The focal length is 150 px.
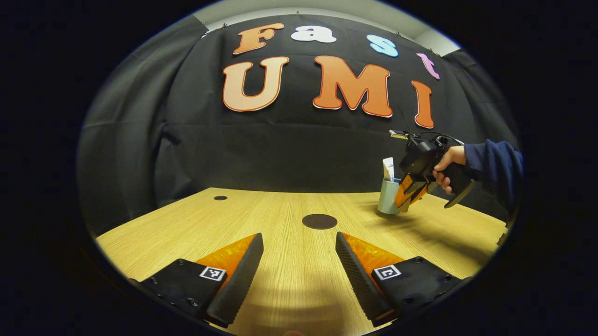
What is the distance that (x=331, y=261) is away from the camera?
224 millimetres

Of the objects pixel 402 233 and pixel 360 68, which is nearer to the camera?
pixel 402 233

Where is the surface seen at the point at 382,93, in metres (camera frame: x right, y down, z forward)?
(0.395, -0.432, 0.529)

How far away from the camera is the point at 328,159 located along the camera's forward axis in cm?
63.3

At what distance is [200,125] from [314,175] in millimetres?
619

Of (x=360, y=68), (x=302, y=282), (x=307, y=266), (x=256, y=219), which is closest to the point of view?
(x=302, y=282)

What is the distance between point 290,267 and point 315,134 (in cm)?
54.2

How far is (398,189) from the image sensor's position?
336mm

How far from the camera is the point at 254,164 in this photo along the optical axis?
63.9 centimetres

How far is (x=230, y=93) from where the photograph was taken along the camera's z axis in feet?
1.777

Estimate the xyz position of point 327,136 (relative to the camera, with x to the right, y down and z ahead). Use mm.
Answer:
(120, -178, 604)

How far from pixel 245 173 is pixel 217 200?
197 millimetres

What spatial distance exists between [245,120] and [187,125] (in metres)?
0.299

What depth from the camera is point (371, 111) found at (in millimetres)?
564

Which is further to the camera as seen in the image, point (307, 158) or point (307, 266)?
point (307, 158)

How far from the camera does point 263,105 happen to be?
558 millimetres

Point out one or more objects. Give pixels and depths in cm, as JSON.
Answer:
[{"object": "cup", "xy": [388, 197], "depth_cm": 37.2}]

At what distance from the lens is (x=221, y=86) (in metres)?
0.533
